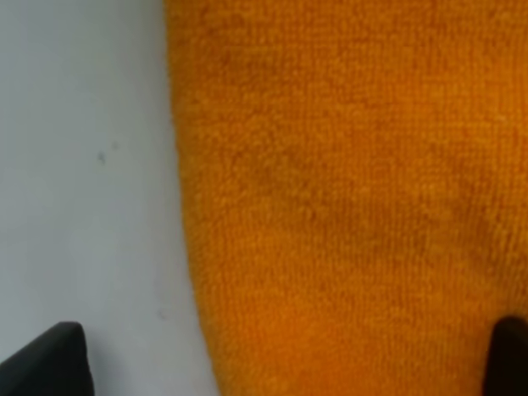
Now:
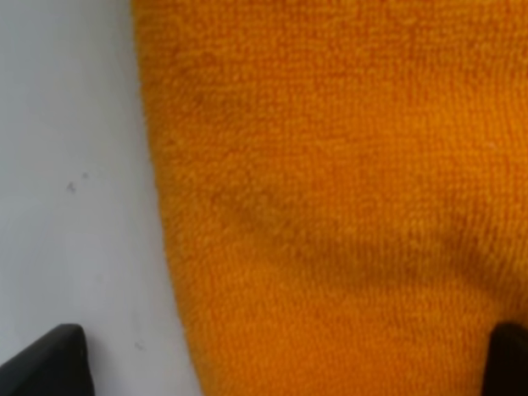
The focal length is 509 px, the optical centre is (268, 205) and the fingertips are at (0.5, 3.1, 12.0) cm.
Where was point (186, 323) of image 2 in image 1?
[196, 285]
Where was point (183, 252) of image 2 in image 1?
[199, 212]
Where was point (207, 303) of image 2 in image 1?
[218, 265]
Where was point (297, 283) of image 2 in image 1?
[308, 252]
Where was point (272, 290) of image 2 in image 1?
[282, 258]
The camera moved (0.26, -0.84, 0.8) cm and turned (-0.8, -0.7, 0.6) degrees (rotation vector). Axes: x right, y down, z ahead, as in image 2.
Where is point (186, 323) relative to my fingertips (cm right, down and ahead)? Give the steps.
Same point in image 1: (196, 285)
Lens distortion: small
Corrected for the turn = (196, 285) rotated by (0.8, 0.7, -0.6) degrees = (203, 278)
Disparity in y = 278 - 323 = -45 px
Pixels from centre = 278 - 205 = 73 px
Depth = (focal length × move down - pixels from centre × move ahead) / disparity = (509 × (-0.84) - 73 × 0.8) / (-45) = (-427.56 - 58.4) / (-45) = -485.96 / (-45) = 10.8 cm
Right of the camera = (x - centre x) × depth / focal length = (186 - 268) × 10.8 / 509 = -1.7 cm
Down from the camera = (y - centre y) × depth / focal length = (323 - 205) × 10.8 / 509 = 2.5 cm
Offset = (right, down, depth) - fingertips = (-1.7, 2.5, 10.8) - (0.5, 3.1, 12.0) = (-2.2, -0.6, -1.2) cm
If I closed now, would that point be between the fingertips? maybe
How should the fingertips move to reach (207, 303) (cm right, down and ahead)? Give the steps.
Same point in image 1: (218, 265)
Lens distortion: small
Corrected for the turn = (218, 265) rotated by (0.8, 0.7, -0.6) degrees = (225, 258)
Disparity in y = 258 - 303 = -45 px
Pixels from centre = 258 - 205 = 53 px
Depth = (focal length × move down - pixels from centre × move ahead) / disparity = (509 × (-0.84) - 53 × 0.8) / (-45) = (-427.56 - 42.4) / (-45) = -469.96 / (-45) = 10.4 cm
Right of the camera = (x - centre x) × depth / focal length = (207 - 268) × 10.4 / 509 = -1.2 cm
Down from the camera = (y - centre y) × depth / focal length = (303 - 205) × 10.4 / 509 = 2.0 cm
Offset = (right, down, depth) - fingertips = (-1.2, 2.0, 10.4) - (0.5, 3.1, 12.0) = (-1.7, -1.1, -1.6) cm
If I closed now, would that point be between the fingertips? maybe
